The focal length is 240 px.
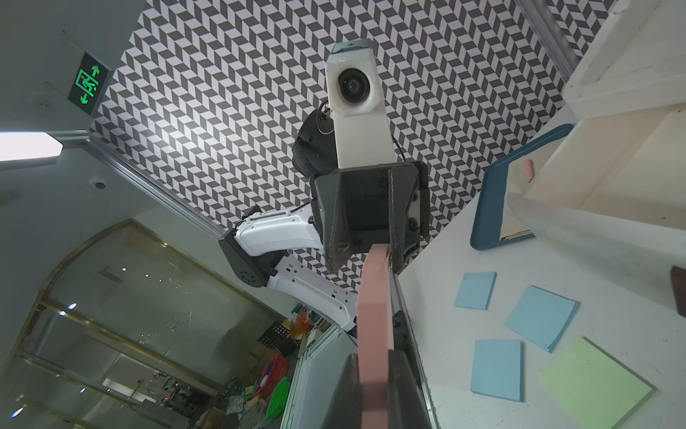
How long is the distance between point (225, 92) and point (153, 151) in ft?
0.811

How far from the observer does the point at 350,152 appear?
0.605 feet

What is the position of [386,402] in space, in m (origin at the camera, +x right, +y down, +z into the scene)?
(0.007, 0.049, 0.071)

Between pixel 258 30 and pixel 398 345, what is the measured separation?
0.744 m

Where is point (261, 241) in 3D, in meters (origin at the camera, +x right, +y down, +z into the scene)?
(-0.171, 0.027, 0.409)

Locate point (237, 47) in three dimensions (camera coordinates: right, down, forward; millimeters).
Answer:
(-292, -389, 560)

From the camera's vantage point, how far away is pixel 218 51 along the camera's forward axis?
56.1cm

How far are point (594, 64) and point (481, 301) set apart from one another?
36.4cm

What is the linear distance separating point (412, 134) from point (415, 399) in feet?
2.219

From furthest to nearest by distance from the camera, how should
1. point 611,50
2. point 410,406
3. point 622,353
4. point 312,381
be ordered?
point 312,381
point 622,353
point 611,50
point 410,406

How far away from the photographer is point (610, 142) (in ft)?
0.713

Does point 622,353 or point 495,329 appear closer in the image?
point 622,353

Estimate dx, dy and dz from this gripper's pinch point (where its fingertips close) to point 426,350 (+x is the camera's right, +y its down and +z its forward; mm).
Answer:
(130, 187, 390)

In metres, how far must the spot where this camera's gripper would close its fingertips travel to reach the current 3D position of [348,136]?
0.141

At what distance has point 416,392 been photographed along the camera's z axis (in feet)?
0.227

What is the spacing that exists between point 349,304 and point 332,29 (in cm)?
58.9

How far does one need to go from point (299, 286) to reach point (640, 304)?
18.95 inches

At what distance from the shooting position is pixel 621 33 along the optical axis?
20.8 centimetres

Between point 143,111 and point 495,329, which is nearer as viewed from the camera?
point 495,329

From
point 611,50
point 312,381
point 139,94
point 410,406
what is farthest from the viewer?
point 312,381

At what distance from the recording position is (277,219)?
392 millimetres

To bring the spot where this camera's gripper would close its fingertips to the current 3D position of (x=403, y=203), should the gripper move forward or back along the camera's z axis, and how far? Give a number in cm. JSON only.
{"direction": "forward", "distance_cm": 6.2}

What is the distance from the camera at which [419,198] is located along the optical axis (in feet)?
0.648

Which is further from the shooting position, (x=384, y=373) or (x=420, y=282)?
(x=420, y=282)

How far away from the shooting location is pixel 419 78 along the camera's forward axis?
62.1cm

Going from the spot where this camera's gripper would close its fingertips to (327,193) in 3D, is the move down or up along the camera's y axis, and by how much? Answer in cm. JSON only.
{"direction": "up", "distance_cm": 7.1}

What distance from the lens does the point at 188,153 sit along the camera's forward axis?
0.632 m
